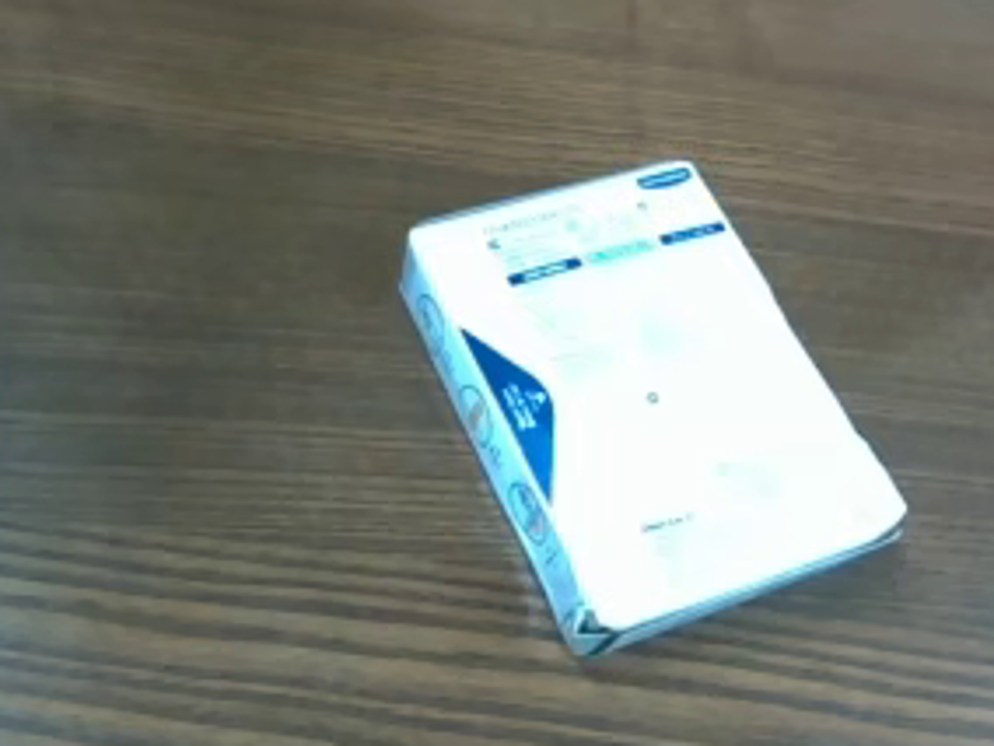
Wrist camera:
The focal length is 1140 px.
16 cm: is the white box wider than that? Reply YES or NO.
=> NO
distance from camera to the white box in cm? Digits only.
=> 24.9
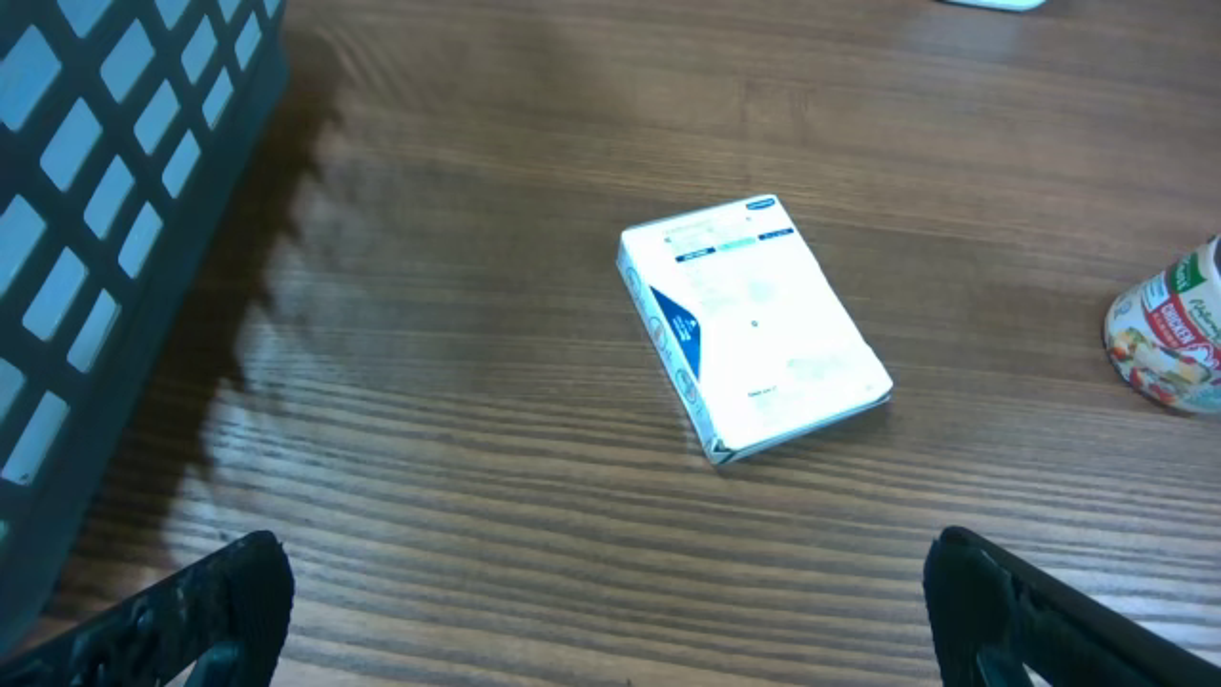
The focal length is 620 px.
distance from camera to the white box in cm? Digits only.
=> 24.9
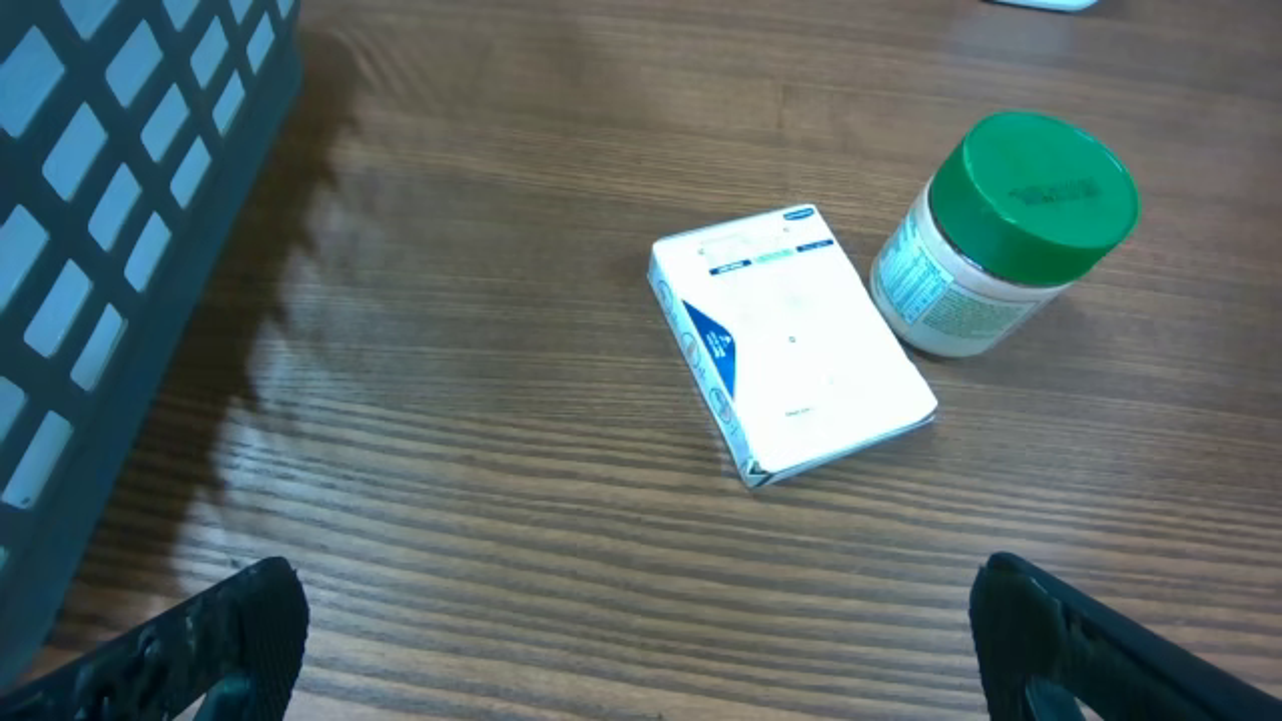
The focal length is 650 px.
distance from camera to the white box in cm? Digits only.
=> 24.9
